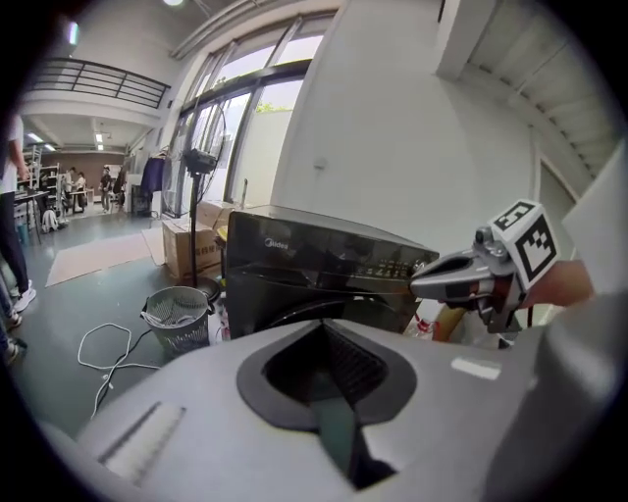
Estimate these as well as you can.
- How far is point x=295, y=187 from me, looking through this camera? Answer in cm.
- Point x=295, y=187 sits about 114.7 cm away.
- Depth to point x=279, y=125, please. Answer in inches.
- Point x=279, y=125 sits about 55.2 in away.
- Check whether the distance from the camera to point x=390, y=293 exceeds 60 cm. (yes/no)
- no
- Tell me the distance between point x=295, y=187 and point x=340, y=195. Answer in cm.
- Straight line: 37.7 cm.
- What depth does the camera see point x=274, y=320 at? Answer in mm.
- It's 332 mm away.
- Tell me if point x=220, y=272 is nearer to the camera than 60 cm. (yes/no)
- no
